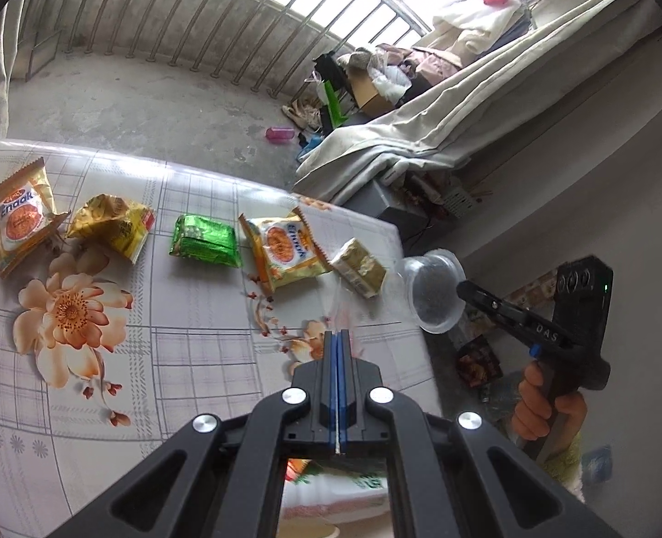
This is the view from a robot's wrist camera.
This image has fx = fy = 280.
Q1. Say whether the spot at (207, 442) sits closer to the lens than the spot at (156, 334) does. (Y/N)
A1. Y

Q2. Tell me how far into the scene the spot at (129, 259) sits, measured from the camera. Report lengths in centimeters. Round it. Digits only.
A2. 19

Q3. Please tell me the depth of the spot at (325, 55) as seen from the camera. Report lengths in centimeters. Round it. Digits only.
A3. 103

